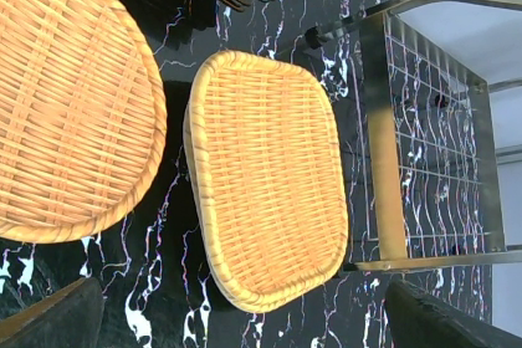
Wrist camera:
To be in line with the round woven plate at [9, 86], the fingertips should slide 13.3 cm left.
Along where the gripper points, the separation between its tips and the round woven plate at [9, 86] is 14.5 cm.
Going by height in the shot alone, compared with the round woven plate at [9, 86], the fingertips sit lower.
